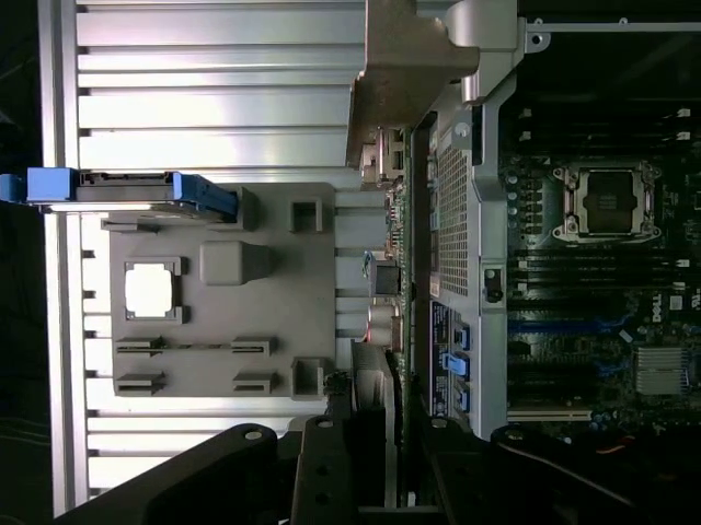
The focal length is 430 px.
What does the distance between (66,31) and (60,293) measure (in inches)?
10.22

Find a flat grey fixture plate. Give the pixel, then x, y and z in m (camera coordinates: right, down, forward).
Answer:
(287, 294), at (-0.060, 0.026, 0.418)

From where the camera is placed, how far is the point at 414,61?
3.92 inches

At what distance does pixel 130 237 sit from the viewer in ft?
1.36

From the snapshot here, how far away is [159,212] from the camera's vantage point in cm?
29.2

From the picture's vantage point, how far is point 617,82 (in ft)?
1.16

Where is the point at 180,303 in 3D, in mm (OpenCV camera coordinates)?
(-164, 35, 416)

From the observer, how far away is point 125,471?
1.421 ft

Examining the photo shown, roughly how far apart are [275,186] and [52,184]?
0.19 metres

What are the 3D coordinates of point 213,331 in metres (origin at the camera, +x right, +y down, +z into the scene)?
(-0.132, 0.062, 0.418)

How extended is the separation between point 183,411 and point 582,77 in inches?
18.38

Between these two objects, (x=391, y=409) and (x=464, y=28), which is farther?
(x=464, y=28)

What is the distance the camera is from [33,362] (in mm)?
1300

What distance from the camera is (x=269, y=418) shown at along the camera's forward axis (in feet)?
1.40

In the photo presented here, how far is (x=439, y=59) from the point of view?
0.326 feet

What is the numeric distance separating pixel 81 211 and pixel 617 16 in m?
0.35

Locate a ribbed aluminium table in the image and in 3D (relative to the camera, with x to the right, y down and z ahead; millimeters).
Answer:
(218,77), at (-128, -186, 418)

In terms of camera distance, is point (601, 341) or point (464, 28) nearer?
point (464, 28)

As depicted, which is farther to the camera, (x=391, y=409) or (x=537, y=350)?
(x=537, y=350)

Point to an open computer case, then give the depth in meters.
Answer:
(451, 218), 0.321 meters
